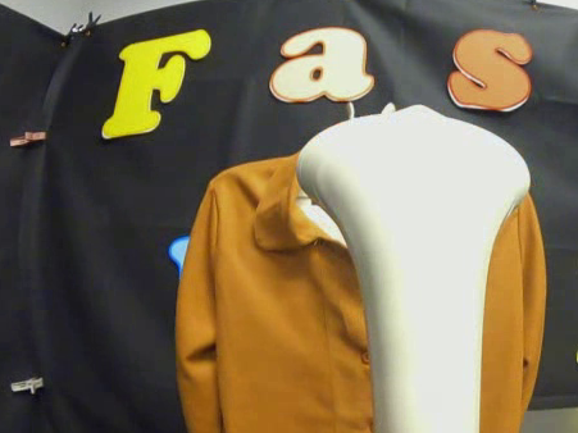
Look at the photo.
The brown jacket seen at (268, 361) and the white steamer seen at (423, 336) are 38 centimeters apart.
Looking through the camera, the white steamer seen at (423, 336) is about 11 centimeters away.
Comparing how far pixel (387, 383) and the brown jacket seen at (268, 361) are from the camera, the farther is the brown jacket seen at (268, 361).
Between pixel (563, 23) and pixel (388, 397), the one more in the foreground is pixel (388, 397).
